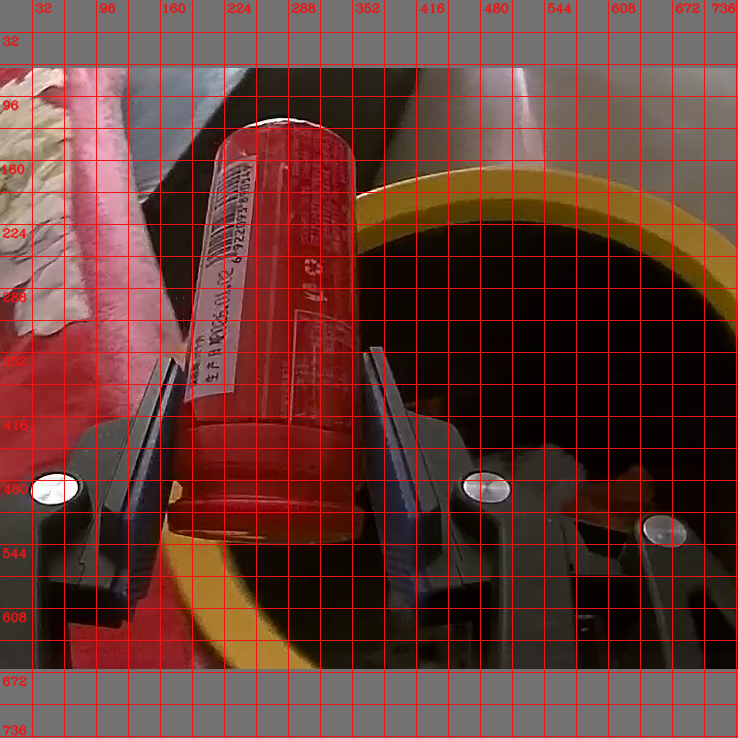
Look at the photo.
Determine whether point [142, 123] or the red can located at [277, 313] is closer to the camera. the red can located at [277, 313]
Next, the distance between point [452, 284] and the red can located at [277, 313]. 22.3 cm
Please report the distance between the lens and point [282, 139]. 12.4 cm
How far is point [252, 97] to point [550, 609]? 68.7 cm
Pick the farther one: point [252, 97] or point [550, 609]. point [252, 97]
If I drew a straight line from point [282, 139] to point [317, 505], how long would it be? 7.7 cm
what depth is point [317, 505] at 9.9 cm
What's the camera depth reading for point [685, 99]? 97.0 cm
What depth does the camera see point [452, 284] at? 31.8 cm
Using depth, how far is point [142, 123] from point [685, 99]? 97.5 cm
